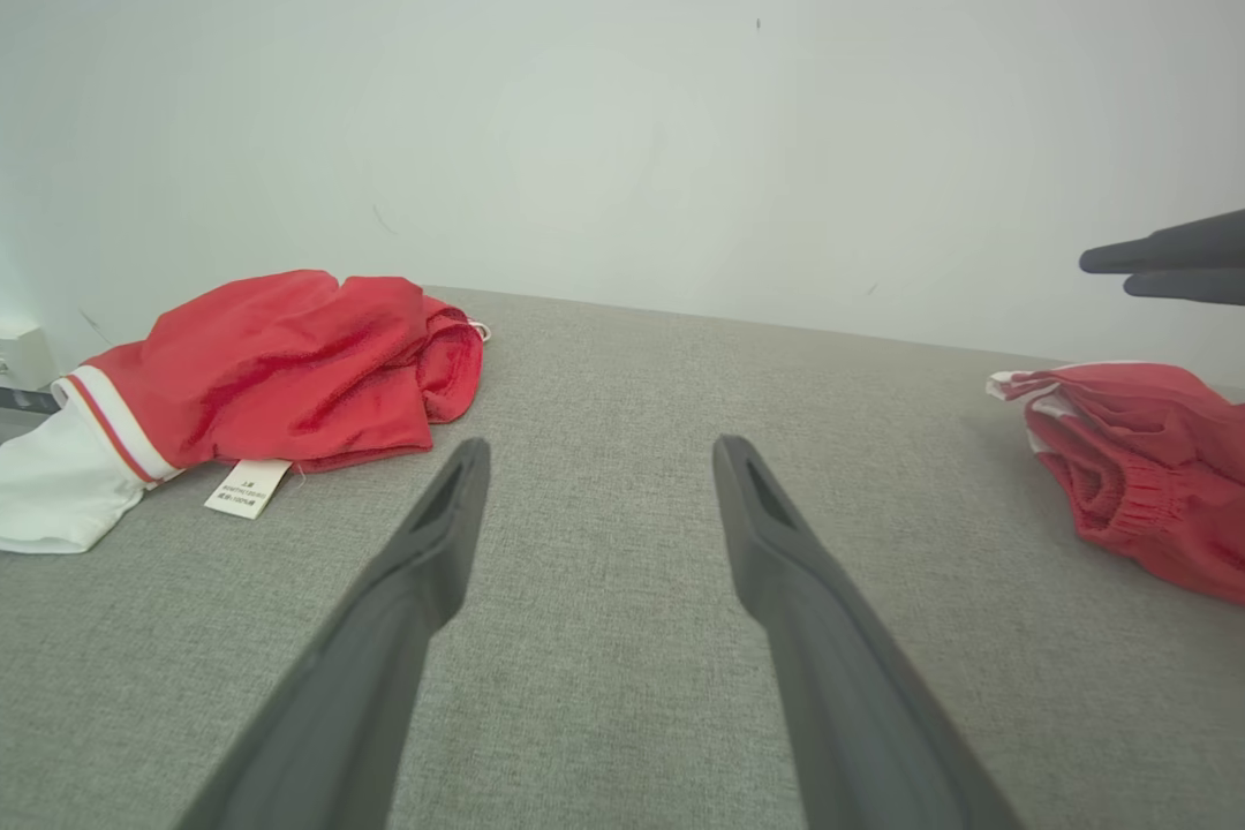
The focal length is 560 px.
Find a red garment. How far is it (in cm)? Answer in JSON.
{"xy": [1190, 474], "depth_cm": 22.7}
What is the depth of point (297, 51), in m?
0.566
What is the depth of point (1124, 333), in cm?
62.0
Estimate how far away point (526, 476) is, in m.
0.277
